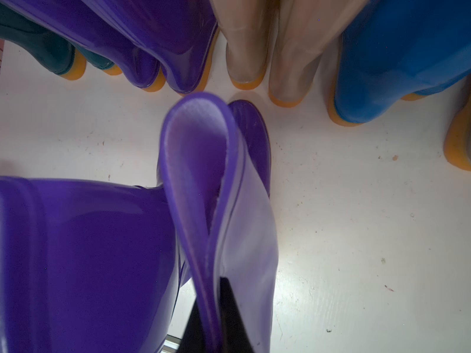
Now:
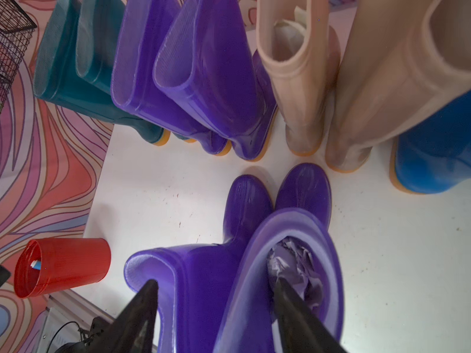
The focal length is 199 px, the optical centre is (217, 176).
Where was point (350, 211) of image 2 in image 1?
[291, 147]
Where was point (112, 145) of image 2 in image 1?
[4, 80]
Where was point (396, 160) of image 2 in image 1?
[336, 89]
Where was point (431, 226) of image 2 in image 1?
[359, 157]
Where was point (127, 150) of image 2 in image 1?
[28, 88]
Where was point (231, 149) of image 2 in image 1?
[165, 82]
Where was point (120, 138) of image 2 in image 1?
[15, 69]
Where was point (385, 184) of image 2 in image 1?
[324, 118]
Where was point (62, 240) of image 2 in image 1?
out of view
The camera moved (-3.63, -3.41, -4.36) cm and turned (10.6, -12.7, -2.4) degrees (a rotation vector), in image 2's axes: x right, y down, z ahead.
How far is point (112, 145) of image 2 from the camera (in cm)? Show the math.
Same point in image 1: (4, 80)
Lens distortion: small, but non-square pixels can throw off triangulation
Estimated depth ≈ 62.0 cm
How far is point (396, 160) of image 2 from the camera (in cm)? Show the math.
Same point in image 1: (336, 89)
Lens distortion: small, but non-square pixels can throw off triangulation
Estimated depth ≈ 28.9 cm
